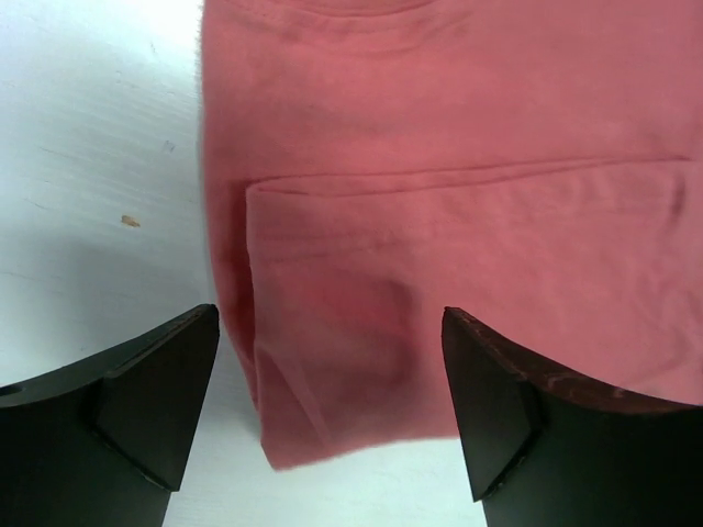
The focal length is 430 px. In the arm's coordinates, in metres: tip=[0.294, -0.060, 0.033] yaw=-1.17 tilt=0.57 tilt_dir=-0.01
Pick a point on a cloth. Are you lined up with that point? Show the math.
Cloth: pixel (415, 158)
Going straight down, the gripper lands at: (317, 292)
Error right in the image ≈ 0.038 m
Error up in the image ≈ 0.050 m
Image right, in the arm's axes = (cos(yaw), sin(yaw)) = (cos(-1.17), sin(-1.17)) = (0.390, -0.921)
Image up, in the arm's axes = (-sin(yaw), cos(yaw)) = (0.921, 0.390)
Move = error right * image right + error up * image up = 0.038 * (0.390, -0.921) + 0.050 * (0.921, 0.390) = (0.061, -0.015) m
New position = tip + move = (0.294, -0.060) + (0.061, -0.015) = (0.355, -0.075) m
Distance to move = sqrt(0.061^2 + (-0.015)^2) = 0.063 m
Lined up (within 0.02 m)? 0.063 >= 0.02, so no
